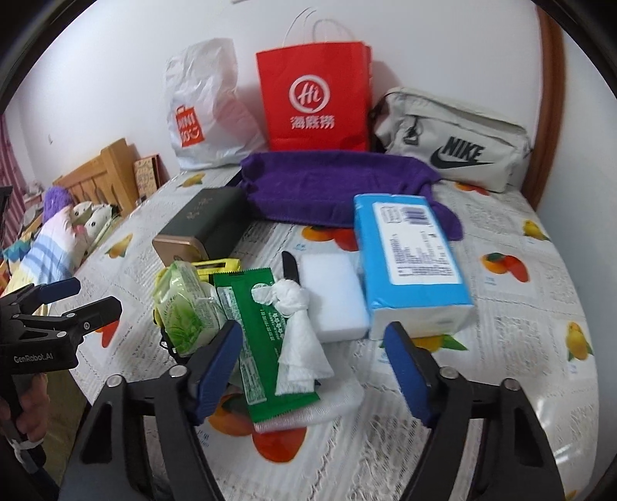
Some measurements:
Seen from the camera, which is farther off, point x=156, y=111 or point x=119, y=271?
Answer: point x=156, y=111
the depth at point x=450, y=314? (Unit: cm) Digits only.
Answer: 17
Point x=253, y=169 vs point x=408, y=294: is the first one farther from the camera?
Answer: Yes.
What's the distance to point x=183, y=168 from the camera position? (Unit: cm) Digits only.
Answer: 54
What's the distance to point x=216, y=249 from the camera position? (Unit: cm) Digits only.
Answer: 26
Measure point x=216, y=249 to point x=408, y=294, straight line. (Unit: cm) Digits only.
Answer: 21
